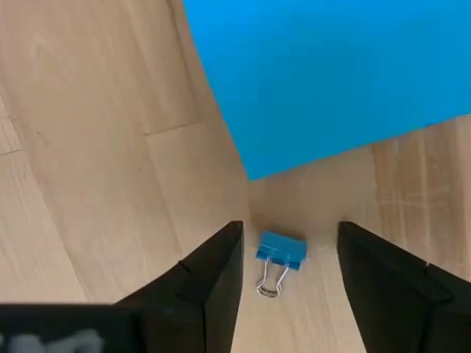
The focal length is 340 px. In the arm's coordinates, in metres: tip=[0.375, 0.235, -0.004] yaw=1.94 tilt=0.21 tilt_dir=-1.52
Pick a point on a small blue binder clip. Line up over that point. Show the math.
Small blue binder clip: pixel (283, 251)
Where the gripper would land: (290, 233)
Offset right in the image ≈ -0.002 m
Offset up in the image ≈ -0.005 m
Image right, in the arm's axes = (cos(yaw), sin(yaw)) = (cos(1.94), sin(1.94)) = (-0.361, 0.933)
Image up, in the arm's axes = (-sin(yaw), cos(yaw)) = (-0.933, -0.361)
Move = offset right · image right + offset up · image up = -0.002 · (-0.361, 0.933) + (-0.005) · (-0.933, -0.361) = (0.005, 0.000) m
New position = tip + move = (0.375, 0.235) + (0.005, 0.000) = (0.380, 0.235) m
Distance to move = √(0.005² + 0.000²) = 0.005 m
Lined up before the move (within 0.02 m)? 0.005 < 0.02, so yes
